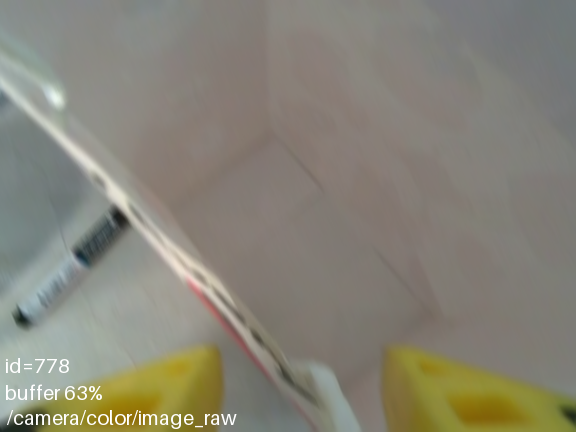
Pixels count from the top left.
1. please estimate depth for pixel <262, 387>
Depth: 31.9 cm.
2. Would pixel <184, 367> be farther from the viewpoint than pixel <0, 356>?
no
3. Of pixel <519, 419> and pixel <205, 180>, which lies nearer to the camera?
Pixel <519, 419> is the nearer one.
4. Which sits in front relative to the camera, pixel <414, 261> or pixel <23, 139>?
Should be pixel <414, 261>.
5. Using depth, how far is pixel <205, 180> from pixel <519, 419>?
I get 31.6 cm.
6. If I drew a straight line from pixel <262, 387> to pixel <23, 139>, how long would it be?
My estimate is 29.3 cm.
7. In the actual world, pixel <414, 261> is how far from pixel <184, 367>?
I get 24.5 cm.
